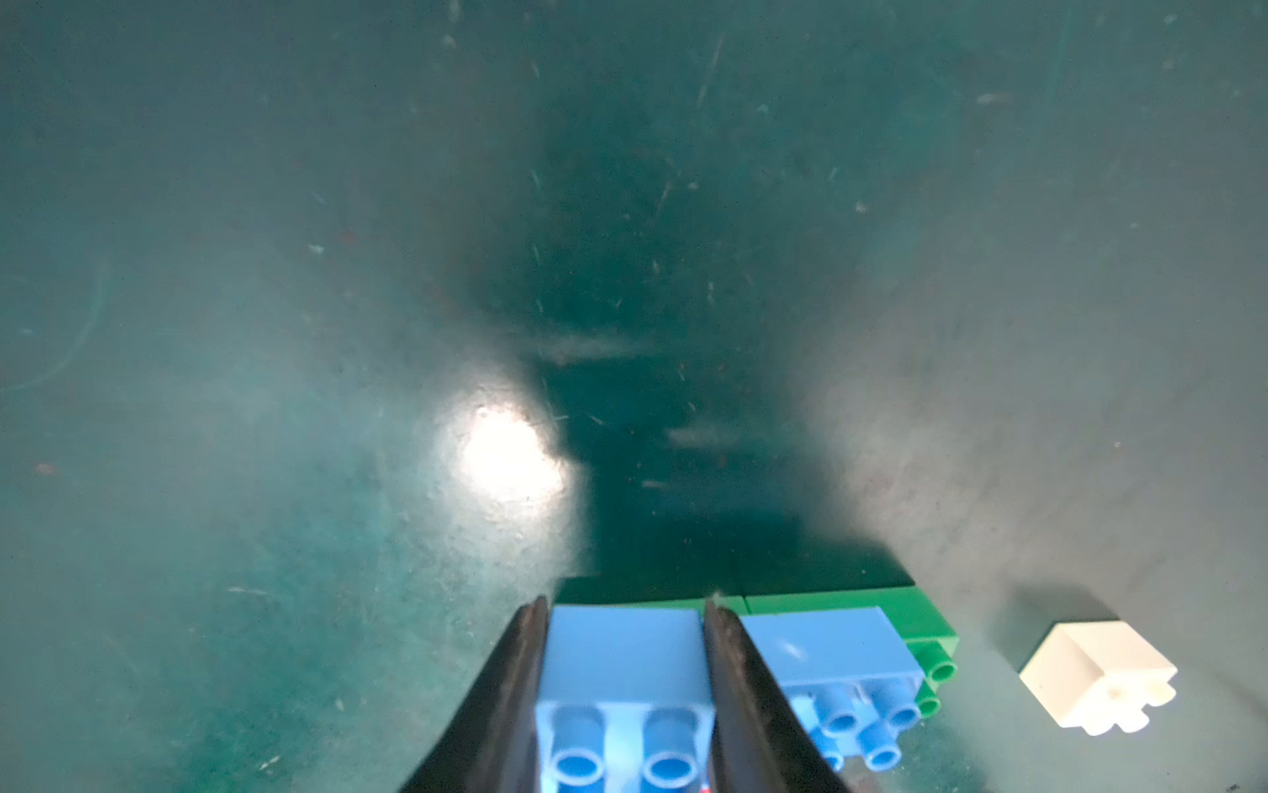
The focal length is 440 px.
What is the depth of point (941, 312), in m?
0.11
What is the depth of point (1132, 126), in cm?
9.7
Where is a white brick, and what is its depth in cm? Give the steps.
Location: (1097, 677)
Edge pixels: (1058, 724), (1138, 633)
Size in pixels = √((1138 − 1058)² + (724 − 633)²) = 121 px
True size ≈ 4.5 cm
Distance = focal length × true size ÷ size in pixels = 440 × 4.5 ÷ 121 = 16.4 cm
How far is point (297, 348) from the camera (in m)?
0.10
